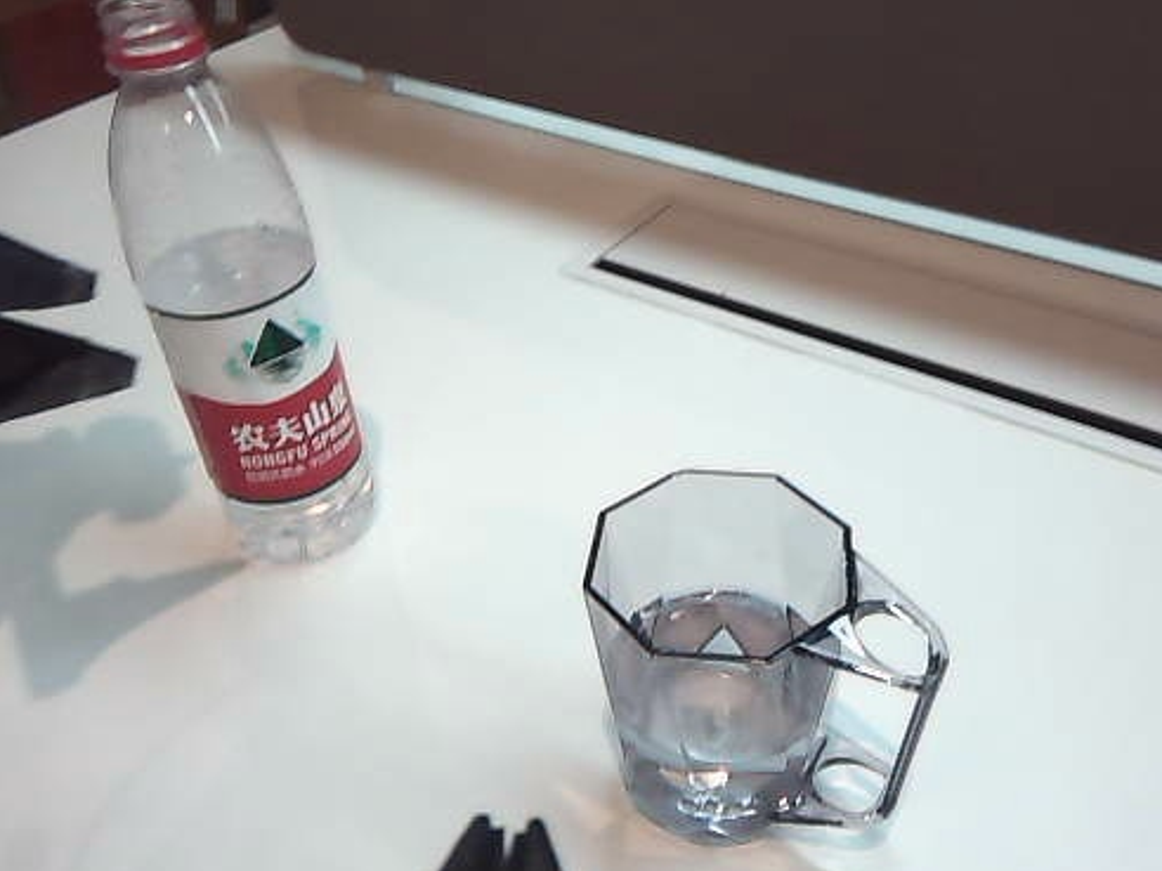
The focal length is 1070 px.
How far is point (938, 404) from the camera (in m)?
0.535
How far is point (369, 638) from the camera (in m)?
0.432
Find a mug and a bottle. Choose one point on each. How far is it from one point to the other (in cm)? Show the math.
Mug: at (733, 598), depth ≈ 37.5 cm
Bottle: at (218, 251), depth ≈ 37.3 cm
Difference across the image ≈ 21.6 cm
Depth difference = 37.5 − 37.3 = 0.2 cm
Distance = √(difference across the image² + depth difference²) = √(21.6² + 0.2²) = 21.6 cm
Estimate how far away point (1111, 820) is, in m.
0.358
